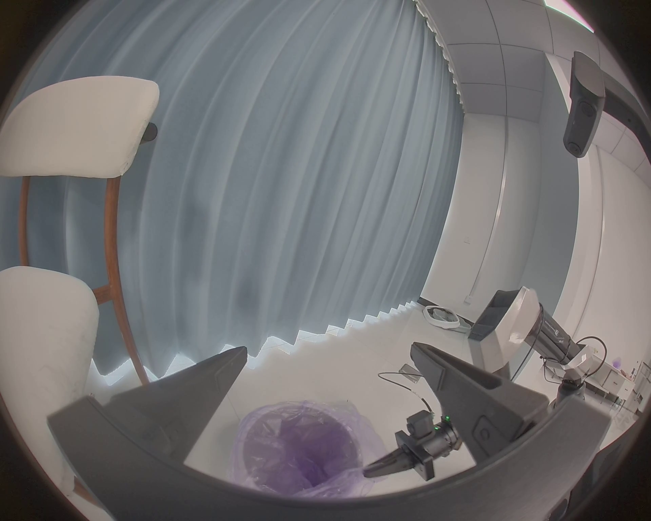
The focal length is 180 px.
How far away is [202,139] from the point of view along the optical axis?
1.080ft

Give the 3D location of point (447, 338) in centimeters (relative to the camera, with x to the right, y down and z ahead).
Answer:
(107.1, 68.6, 128.2)

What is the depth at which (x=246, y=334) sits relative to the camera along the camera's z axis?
60.9 cm

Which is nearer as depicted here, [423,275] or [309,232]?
[309,232]

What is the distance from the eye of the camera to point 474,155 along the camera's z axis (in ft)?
4.81

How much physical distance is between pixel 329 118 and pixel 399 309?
66.35 inches

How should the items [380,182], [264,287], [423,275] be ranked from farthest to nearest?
[423,275]
[380,182]
[264,287]

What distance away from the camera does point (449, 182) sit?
4.925 ft

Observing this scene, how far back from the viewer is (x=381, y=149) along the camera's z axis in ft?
2.36

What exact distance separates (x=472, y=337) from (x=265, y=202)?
211.7 cm

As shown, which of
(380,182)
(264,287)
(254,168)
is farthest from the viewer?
(380,182)

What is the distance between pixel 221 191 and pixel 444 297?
2.27m

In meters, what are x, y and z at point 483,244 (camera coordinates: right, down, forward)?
(1.743, -0.184, 1.529)

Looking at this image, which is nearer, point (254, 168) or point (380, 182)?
point (254, 168)

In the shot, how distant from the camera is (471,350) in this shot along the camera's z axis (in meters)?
1.15

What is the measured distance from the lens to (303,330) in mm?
886

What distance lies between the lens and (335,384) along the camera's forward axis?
2.093 feet

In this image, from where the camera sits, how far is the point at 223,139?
0.33 meters

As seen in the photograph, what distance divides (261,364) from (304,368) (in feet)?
0.61

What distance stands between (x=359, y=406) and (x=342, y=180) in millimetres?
877

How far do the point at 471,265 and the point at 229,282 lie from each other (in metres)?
2.23

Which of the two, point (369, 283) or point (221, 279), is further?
point (369, 283)

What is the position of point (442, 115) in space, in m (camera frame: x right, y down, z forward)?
(0.948, -1.181, 0.996)
